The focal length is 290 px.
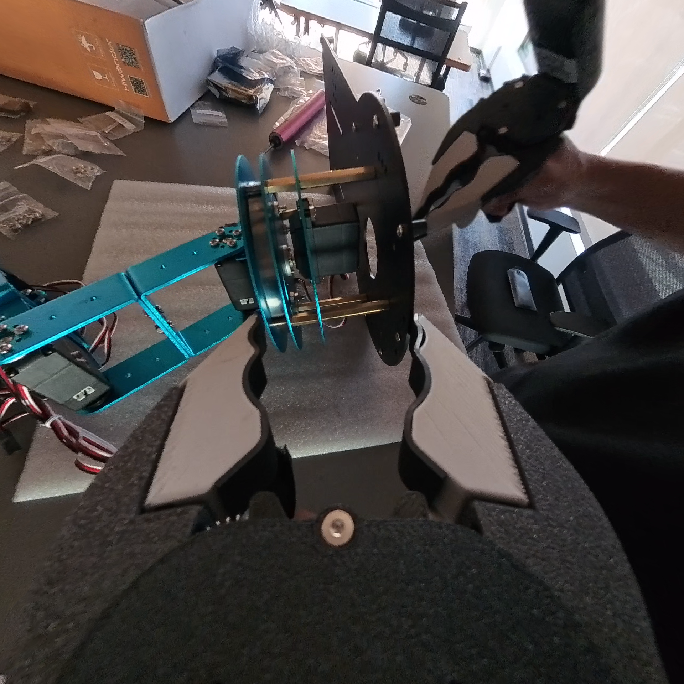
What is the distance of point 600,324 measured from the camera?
1.017m

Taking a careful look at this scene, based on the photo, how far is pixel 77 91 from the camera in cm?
33.0

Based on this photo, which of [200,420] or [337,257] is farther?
[337,257]

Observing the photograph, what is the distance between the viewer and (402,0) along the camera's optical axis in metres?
1.529

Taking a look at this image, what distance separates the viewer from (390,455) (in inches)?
8.19

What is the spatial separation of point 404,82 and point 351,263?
24.23 inches

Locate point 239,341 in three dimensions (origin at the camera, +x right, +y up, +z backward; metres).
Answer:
(-0.039, 0.000, -0.109)

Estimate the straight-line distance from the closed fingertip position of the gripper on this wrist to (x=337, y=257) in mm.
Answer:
39

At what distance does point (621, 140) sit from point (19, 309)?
2.750m

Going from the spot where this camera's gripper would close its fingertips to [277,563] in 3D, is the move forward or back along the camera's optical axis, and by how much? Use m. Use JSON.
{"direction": "back", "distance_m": 0.106}

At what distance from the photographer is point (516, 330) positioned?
1150 millimetres

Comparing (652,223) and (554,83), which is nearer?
(554,83)

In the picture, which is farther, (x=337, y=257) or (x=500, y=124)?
(x=500, y=124)

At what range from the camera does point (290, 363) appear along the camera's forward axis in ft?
0.743

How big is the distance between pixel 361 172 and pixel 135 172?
0.930 ft

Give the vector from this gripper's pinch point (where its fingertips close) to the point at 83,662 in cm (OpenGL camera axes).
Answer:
(-3.4, -5.7, 11.5)

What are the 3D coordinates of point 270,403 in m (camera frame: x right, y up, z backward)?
(-0.052, -0.045, -0.208)

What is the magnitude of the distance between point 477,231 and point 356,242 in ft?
8.080

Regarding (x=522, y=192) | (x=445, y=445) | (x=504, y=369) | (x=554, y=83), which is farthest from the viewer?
(x=504, y=369)

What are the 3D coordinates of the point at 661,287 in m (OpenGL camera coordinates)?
(1.116, 0.191, -1.003)

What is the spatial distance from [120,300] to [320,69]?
1.967 feet

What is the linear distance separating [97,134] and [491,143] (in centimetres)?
40.5

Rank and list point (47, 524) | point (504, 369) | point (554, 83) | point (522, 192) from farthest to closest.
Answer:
1. point (504, 369)
2. point (522, 192)
3. point (554, 83)
4. point (47, 524)

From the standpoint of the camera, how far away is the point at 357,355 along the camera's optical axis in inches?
9.50

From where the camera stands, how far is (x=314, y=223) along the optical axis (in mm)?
154

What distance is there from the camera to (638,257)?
110.5cm

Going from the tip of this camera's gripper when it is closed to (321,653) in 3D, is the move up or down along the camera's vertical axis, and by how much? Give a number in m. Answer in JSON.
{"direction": "down", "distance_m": 0.056}
